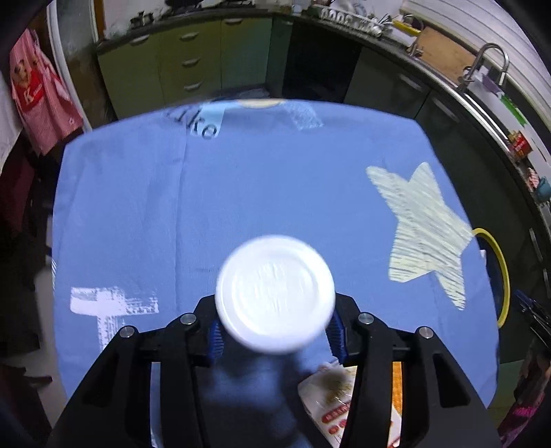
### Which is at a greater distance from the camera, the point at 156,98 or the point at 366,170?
The point at 156,98.

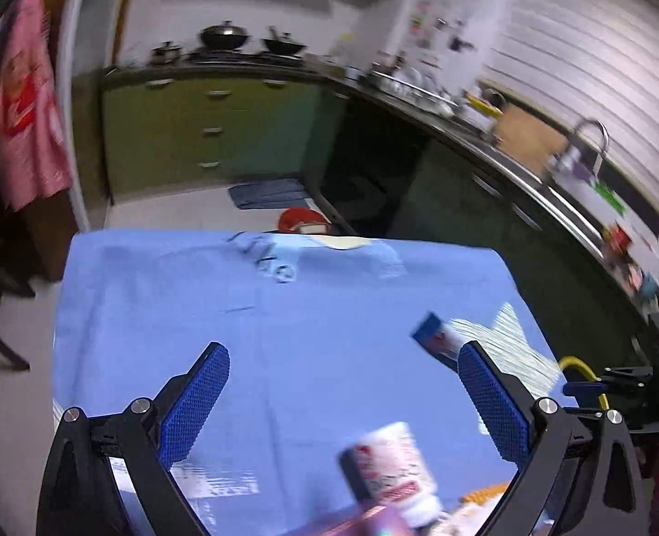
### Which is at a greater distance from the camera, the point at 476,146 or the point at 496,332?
The point at 476,146.

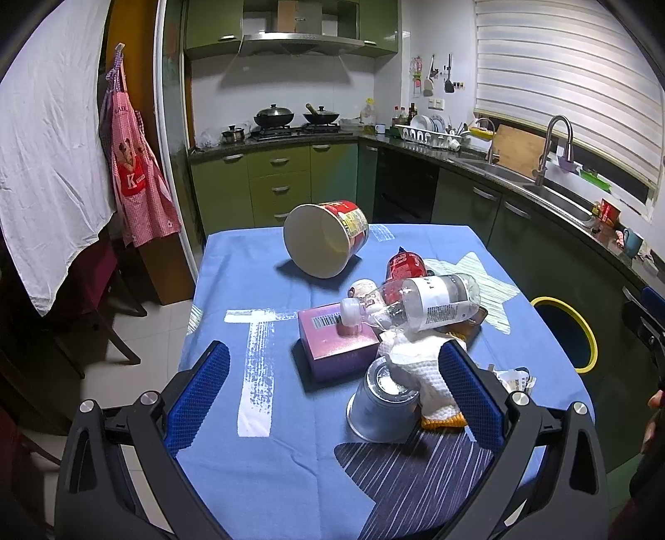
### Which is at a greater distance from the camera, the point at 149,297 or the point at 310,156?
The point at 310,156.

